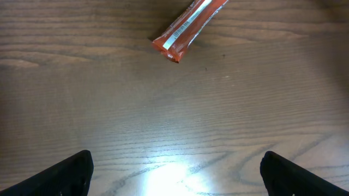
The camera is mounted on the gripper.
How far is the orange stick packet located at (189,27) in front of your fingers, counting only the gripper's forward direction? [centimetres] 21.2 centimetres
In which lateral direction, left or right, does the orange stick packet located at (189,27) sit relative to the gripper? right
